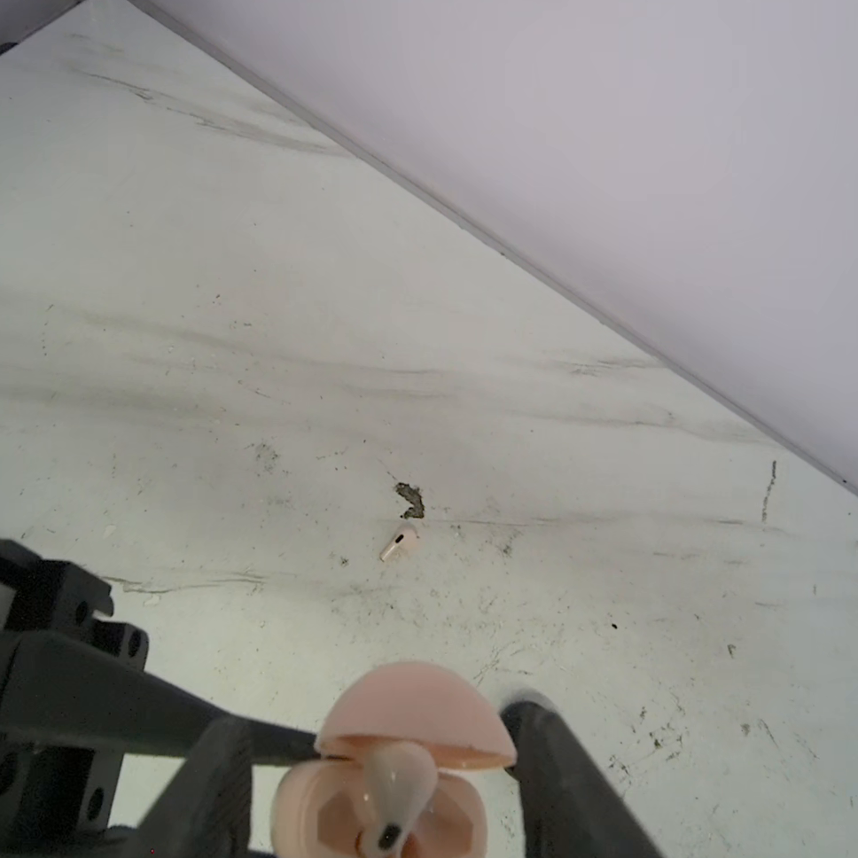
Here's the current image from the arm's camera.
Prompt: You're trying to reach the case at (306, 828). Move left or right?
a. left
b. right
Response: a

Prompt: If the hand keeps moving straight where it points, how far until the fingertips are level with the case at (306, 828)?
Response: 0.9 centimeters.

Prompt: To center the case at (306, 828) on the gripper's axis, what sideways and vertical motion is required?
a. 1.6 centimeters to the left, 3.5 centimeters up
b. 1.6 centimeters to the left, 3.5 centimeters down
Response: b

